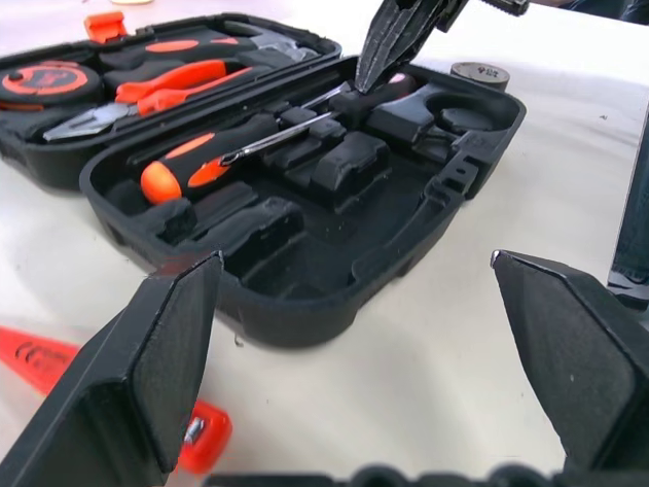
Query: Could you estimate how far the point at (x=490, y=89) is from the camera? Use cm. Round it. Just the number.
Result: 28
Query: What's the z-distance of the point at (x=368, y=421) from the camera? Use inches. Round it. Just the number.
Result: 5
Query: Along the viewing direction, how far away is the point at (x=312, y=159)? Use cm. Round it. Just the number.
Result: 22
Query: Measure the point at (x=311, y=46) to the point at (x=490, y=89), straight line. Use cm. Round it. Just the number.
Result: 15
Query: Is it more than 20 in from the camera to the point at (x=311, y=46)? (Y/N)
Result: N
